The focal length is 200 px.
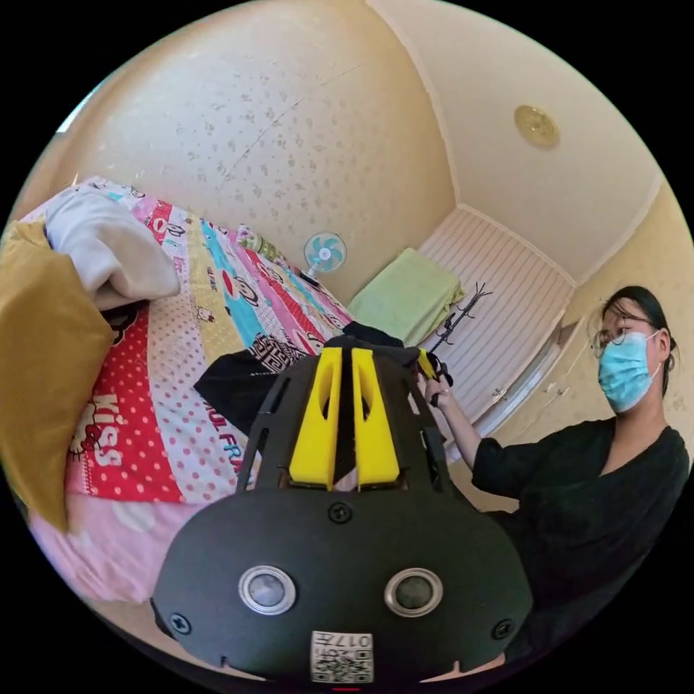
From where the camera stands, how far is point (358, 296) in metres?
2.88

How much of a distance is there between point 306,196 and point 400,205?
1302mm

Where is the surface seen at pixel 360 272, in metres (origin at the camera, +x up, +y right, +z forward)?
(1.100, 0.118, 2.641)

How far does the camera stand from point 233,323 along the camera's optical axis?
565mm

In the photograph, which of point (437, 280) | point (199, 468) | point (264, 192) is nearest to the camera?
point (199, 468)

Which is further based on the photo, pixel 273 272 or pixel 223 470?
pixel 273 272

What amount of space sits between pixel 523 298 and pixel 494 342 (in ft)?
2.55

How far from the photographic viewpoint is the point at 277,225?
1.56m

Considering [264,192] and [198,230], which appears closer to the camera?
[198,230]

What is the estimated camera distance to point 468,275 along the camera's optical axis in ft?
8.50

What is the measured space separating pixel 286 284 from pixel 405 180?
6.712 ft

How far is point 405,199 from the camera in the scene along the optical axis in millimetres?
2122

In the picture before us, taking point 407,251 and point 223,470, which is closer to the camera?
point 223,470

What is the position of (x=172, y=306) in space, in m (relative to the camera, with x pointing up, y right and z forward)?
(0.126, -0.472, 0.403)

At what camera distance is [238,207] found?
1226 millimetres

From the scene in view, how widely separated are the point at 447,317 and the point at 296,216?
2.29 meters

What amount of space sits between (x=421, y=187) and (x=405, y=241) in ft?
2.72

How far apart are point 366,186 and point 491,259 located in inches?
82.77

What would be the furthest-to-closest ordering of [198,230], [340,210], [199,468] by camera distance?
[340,210] > [198,230] > [199,468]

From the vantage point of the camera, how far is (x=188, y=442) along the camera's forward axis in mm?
234

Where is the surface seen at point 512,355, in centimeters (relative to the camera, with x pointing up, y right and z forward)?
(-1.8, 215.2, 221.8)

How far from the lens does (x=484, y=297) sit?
2458 millimetres

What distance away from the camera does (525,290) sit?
2140 millimetres
